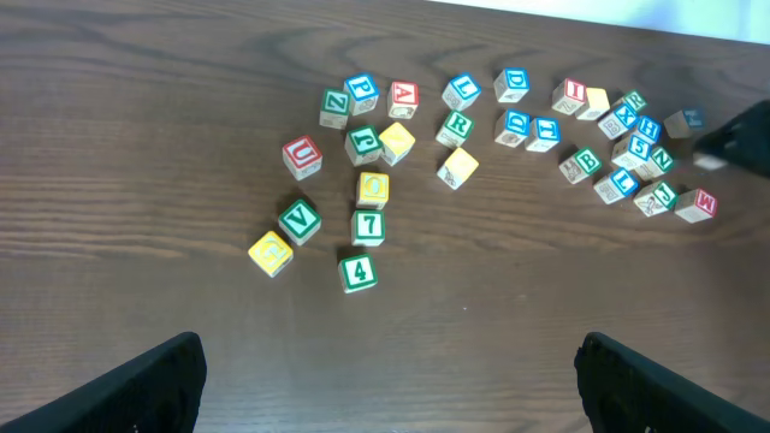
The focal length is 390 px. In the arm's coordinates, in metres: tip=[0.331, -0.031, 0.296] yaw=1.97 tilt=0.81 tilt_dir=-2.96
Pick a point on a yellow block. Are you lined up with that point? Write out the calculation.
Yellow block: pixel (397, 138)
Where the gripper would land if it went straight down: (314, 350)
Offset right in the picture: about 0.071 m
Offset up in the picture: about 0.219 m
Picture right, in the arm's axes = (cos(yaw), sin(yaw)) = (cos(1.97), sin(1.97)) = (-0.389, 0.921)
Picture up, in the arm's axes = (-sin(yaw), cos(yaw)) = (-0.921, -0.389)
Move = offset right * picture right + offset up * picture up = 0.071 * (-0.389, 0.921) + 0.219 * (-0.921, -0.389) = (-0.229, -0.020) m
Target = tip + move = (0.331, -0.031) + (-0.229, -0.020) = (0.102, -0.051) m
Distance to move = sqrt((-0.229)^2 + (-0.020)^2) = 0.230 m
Lined up (within 0.02 m)? 0.230 >= 0.02, so no
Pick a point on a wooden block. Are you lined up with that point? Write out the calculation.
Wooden block: pixel (271, 253)
Where the gripper would land if it went straight down: (314, 350)
Offset right in the picture: about -0.048 m
Offset up in the picture: about 0.085 m
Picture right, in the arm's axes = (cos(yaw), sin(yaw)) = (cos(1.97), sin(1.97)) = (-0.389, 0.921)
Picture up, in the arm's axes = (-sin(yaw), cos(yaw)) = (-0.921, -0.389)
Move = offset right * picture right + offset up * picture up = -0.048 * (-0.389, 0.921) + 0.085 * (-0.921, -0.389) = (-0.060, -0.077) m
Target = tip + move = (0.331, -0.031) + (-0.060, -0.077) = (0.271, -0.108) m
Distance to move = sqrt((-0.060)^2 + (-0.077)^2) = 0.098 m
Lined up (within 0.02 m)? 0.098 >= 0.02, so no
